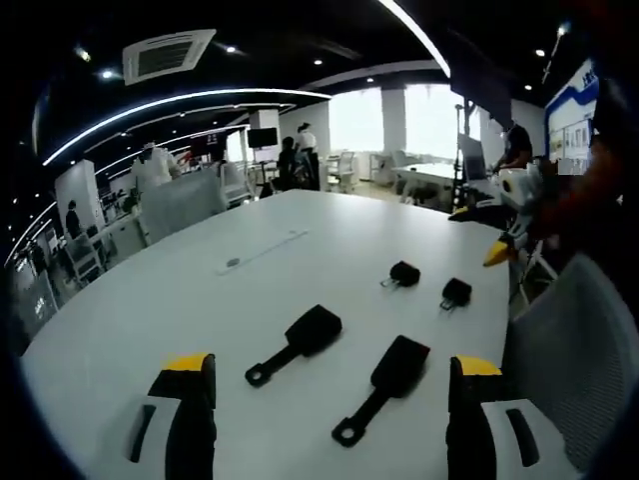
How much is the distance from the point at (210,389) to the point at (321,170)?
1. 9.27 metres
2. 4.40 metres
2. 4.40 metres
What's the z-distance of the point at (321,170) from the camera?
1. 4.07 metres
2. 7.18 metres
1. 4.07 metres
how far is the point at (421,156) from the point at (358,179) in real life
1. 1.58 metres
2. 2.69 metres
1. 1.58 metres
State how much farther from the camera the point at (421,156) is than the point at (210,389).
1. 1.57 metres
2. 3.44 metres
3. 0.71 metres
2. 3.44 metres
From this vantage point, how far off is the point at (228,196)?
1. 2.46 metres
2. 0.55 metres
3. 1.16 metres
4. 5.22 metres
1. 2.46 metres
Determine whether the point at (436,197) or the point at (358,179) is closer to the camera.
1. the point at (436,197)
2. the point at (358,179)
1. the point at (436,197)
From the camera, how far is the point at (396,147)?
1. 13.52 metres
2. 3.87 metres
3. 2.07 metres
4. 7.23 metres
2. 3.87 metres
